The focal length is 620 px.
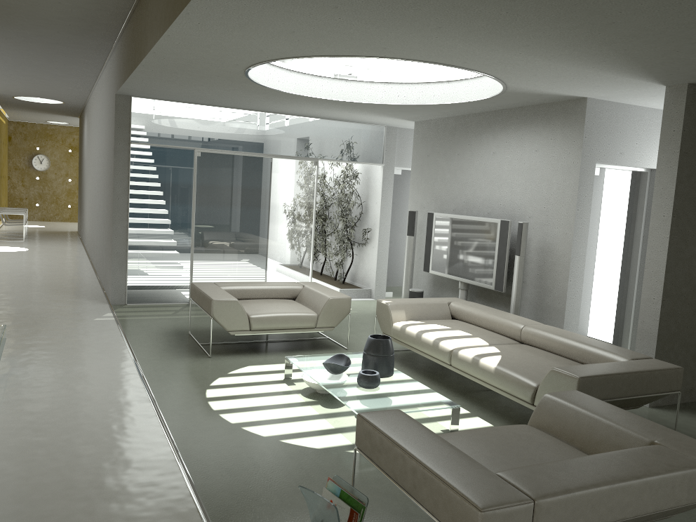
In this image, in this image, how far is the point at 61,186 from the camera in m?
21.3

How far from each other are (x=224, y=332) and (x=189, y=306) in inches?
61.8

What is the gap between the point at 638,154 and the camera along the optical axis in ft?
20.8

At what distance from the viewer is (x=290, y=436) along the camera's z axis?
13.8 feet

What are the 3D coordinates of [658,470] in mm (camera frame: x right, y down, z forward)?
(1308, 882, 2629)

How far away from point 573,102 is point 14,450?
5.54 m

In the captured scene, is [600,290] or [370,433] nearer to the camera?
[370,433]

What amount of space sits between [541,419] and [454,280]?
4.38 m

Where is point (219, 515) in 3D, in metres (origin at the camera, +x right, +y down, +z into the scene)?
(-0.65, 1.29, 3.14)

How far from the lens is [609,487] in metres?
2.47

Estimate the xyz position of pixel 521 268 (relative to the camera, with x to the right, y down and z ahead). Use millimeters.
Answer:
(1755, 74, 6299)

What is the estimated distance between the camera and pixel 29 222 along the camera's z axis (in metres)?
20.3

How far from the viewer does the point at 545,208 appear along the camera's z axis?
21.1 feet

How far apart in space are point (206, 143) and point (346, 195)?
252 centimetres

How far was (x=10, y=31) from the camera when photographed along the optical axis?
739 cm

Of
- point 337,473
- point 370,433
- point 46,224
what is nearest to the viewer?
point 370,433

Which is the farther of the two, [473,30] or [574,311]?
[574,311]

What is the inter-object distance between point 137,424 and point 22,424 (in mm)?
733

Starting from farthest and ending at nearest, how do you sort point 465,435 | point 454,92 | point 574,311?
point 454,92 > point 574,311 > point 465,435

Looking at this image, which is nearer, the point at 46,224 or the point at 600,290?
the point at 600,290

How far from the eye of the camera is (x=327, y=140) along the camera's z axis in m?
9.13

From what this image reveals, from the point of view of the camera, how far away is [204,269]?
8.56 meters

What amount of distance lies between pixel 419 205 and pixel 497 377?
427 centimetres
